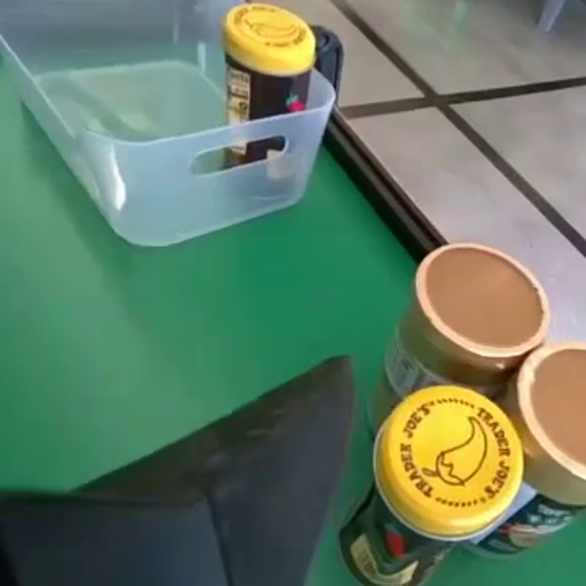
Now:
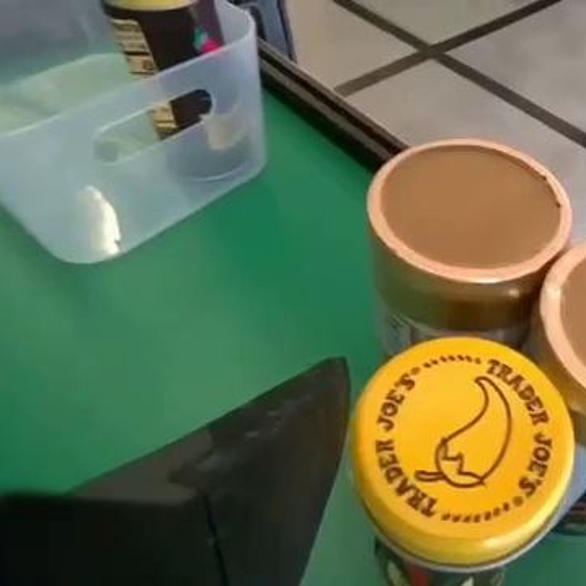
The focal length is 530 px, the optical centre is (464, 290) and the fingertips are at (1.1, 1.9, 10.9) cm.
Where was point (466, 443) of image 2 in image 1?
[456, 457]
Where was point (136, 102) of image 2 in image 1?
[231, 137]
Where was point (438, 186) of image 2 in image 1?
[464, 279]
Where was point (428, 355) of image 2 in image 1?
[441, 395]
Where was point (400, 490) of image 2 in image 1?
[412, 477]
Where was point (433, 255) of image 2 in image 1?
[454, 328]
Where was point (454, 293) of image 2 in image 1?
[463, 357]
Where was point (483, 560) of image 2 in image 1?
[451, 533]
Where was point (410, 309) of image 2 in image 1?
[425, 359]
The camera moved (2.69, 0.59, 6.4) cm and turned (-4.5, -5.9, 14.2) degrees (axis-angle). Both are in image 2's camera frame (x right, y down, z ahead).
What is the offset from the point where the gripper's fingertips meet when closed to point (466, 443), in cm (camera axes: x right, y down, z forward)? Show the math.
Same point in image 1: (456, 457)
Lens distortion: small
Without the rotation = (456, 457) rotated by (4.5, 5.9, -14.2) degrees = (545, 404)
Shift in x = 545 − 466 = 79 px
Pixels from centre = 545 − 464 = 81 px
Depth = (focal length × move right − pixels from centre × move ahead) / shift = (530 × 2.69 − 81 × 6.4) / 79 = (1425.7 − 518.4) / 79 = 907.3 / 79 = 11.5 cm
Right of the camera = (x − centre x) × depth / focal length = (466 − 464) × 11.5 / 530 = 0.0 cm
Down from the camera = (y − centre y) × depth / focal length = (443 − 290) × 11.5 / 530 = 3.3 cm
From the fingertips = (right, down, depth) − fingertips = (0.0, 3.3, 11.5) − (1.1, 1.9, 10.9) = (-1.1, 1.4, 0.6) cm
Between the fingers? maybe
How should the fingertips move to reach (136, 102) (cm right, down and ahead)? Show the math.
Same point in image 1: (231, 137)
Lens distortion: small
Without the rotation = (231, 137) rotated by (4.5, 5.9, -14.2) degrees = (255, 153)
Shift in x = 255 − 136 = 119 px
Pixels from centre = 255 − 464 = -209 px
Depth = (focal length × move right − pixels from centre × move ahead) / shift = (530 × 2.69 − (-209) × 6.4) / 119 = (1425.7 − (-1337.6)) / 119 = 2763.3 / 119 = 23.2 cm
Right of the camera ≈ -14.5 cm
Down from the camera ≈ -8.4 cm
From the fingertips = (right, down, depth) − fingertips = (-14.5, -8.4, 23.2) − (1.1, 1.9, 10.9) = (-15.6, -10.3, 12.3) cm
Between the fingers? no
